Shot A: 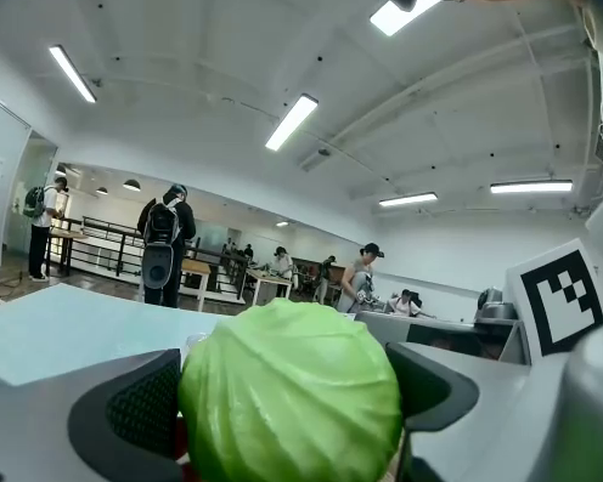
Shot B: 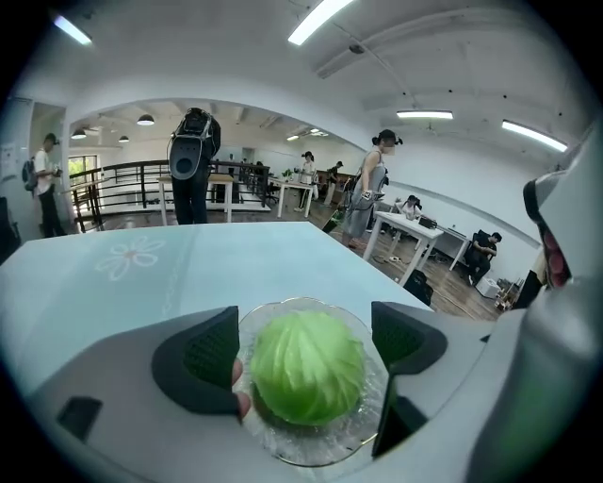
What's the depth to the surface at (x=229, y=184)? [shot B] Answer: Estimated at 1.70 meters.
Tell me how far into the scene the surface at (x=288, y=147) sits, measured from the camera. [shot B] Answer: I'd estimate 5.12 meters.
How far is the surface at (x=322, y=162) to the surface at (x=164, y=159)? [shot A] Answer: Around 3.01 meters.
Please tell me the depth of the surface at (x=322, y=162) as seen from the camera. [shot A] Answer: Its depth is about 3.61 meters.
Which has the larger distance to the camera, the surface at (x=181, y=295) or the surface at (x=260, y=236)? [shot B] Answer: It would be the surface at (x=260, y=236).
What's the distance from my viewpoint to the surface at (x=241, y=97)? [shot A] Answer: The depth is 2.55 meters.
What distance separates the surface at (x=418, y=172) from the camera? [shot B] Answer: Estimated at 3.10 meters.
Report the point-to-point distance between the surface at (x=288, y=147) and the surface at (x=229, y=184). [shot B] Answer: About 4.53 meters, straight-line.
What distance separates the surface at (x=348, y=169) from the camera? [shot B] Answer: About 4.79 meters.
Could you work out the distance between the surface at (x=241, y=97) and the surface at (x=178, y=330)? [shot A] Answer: About 3.38 meters, straight-line.
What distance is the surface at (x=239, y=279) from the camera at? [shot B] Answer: Approximately 0.24 meters.
